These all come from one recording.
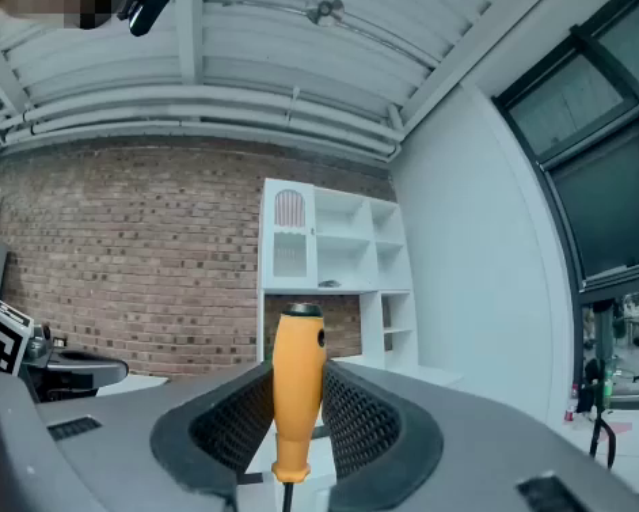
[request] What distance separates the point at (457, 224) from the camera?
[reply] Around 4.4 feet.
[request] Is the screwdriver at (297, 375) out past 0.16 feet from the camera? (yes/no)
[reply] Yes.
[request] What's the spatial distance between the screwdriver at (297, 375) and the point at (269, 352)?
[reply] Around 4.1 feet.
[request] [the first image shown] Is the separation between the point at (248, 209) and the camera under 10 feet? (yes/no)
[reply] Yes.
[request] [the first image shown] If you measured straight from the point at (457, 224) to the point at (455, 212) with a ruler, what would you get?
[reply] Around 0.3 feet.
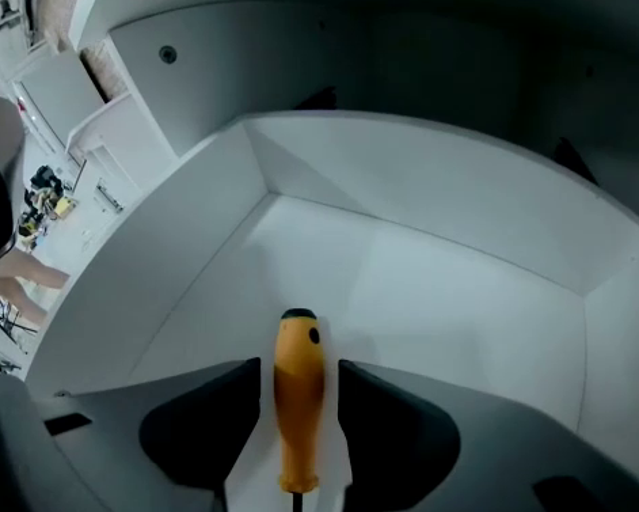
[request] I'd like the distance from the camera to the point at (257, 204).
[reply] Around 0.6 feet.
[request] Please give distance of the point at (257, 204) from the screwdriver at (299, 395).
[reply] Around 0.5 feet.
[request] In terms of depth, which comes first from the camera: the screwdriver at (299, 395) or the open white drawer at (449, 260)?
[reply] The screwdriver.
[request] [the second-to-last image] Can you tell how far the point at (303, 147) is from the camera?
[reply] Around 5.8 feet.
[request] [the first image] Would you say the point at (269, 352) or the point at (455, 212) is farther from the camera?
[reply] The point at (455, 212).
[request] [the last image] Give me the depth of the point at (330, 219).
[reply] Around 0.5 feet.
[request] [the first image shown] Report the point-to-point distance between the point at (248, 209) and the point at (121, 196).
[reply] Around 3.2 feet.
